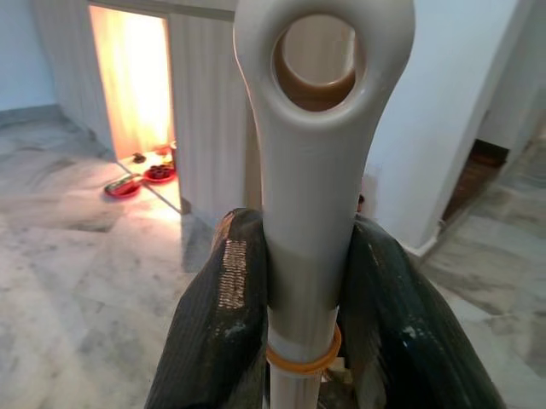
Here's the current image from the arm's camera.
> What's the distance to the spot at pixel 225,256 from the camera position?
3 in
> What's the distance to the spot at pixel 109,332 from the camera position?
38 in
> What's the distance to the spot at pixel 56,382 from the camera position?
33 in
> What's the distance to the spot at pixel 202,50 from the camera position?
39 in
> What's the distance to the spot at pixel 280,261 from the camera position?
3 in
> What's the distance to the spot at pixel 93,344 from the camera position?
36 in
